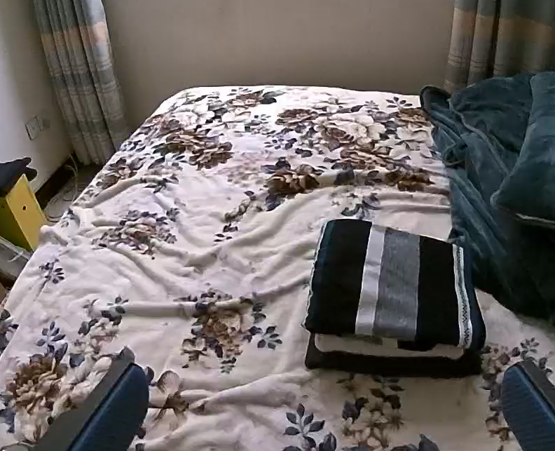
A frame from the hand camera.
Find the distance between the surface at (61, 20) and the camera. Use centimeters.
176.7 cm
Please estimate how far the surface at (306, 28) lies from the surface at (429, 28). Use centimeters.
52.5 cm
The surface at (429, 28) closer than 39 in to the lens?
no
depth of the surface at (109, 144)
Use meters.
2.217 m
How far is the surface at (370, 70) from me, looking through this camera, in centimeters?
176.8 cm
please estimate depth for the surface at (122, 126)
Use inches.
84.8 in
